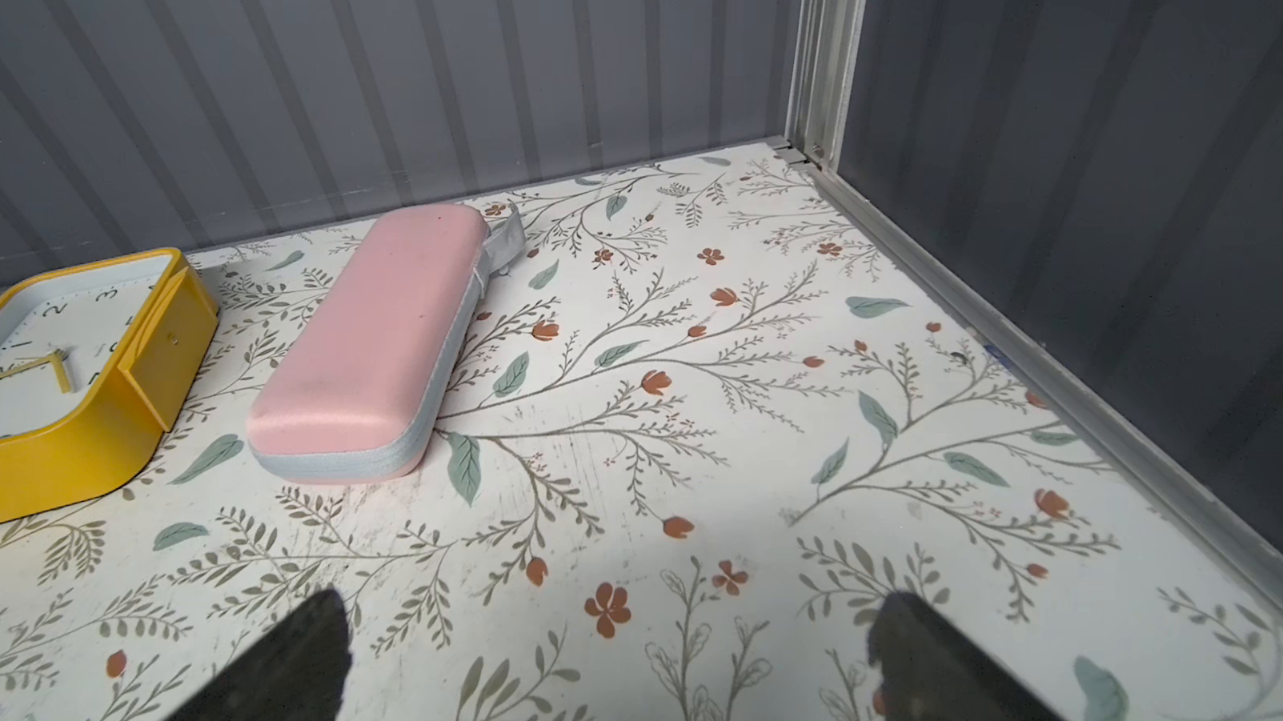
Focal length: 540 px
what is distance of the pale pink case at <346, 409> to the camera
approx. 8.8 in
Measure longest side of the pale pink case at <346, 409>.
approx. 6.8 in
